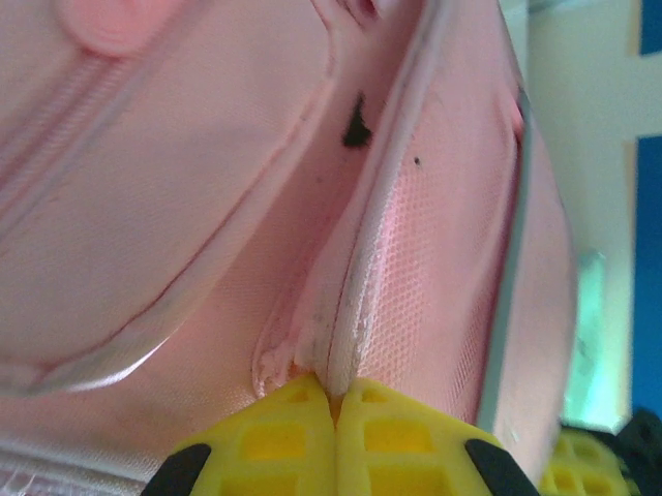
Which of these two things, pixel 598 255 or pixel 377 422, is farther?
pixel 598 255

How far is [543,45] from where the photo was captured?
2.067 ft

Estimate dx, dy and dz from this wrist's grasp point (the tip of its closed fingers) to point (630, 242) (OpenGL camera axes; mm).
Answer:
(428, 42, -485)

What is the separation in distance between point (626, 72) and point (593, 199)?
0.181 meters

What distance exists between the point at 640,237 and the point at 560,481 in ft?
1.767

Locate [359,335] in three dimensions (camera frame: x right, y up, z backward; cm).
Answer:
(0.6, -1.8, -8.5)

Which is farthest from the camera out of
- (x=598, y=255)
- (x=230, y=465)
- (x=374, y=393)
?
(x=598, y=255)

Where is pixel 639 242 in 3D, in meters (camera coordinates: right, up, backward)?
(0.438, 0.007, -0.572)

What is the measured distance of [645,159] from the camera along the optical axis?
0.561m

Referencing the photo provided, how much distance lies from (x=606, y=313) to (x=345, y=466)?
0.681 m

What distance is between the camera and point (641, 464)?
6.91 inches

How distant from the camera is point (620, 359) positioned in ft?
1.960

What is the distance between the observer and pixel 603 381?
586 mm

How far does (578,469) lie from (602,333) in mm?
511

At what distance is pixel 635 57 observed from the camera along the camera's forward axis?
56.1 cm

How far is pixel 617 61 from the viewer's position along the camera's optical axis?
1.883 feet

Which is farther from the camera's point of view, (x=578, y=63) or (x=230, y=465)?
(x=578, y=63)

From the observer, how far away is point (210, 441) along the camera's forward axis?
2.55 inches

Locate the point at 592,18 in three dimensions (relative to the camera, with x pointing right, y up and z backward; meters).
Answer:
(0.381, 0.336, -0.589)

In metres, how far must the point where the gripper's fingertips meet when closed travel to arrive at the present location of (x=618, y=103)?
0.677

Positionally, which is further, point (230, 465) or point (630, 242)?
point (630, 242)

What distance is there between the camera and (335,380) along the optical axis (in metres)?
0.082

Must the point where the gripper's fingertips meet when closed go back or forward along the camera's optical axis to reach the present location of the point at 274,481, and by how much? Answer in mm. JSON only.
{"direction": "back", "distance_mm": 34}

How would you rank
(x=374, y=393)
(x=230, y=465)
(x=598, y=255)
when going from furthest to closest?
(x=598, y=255), (x=374, y=393), (x=230, y=465)

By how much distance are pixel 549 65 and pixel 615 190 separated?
0.218 m
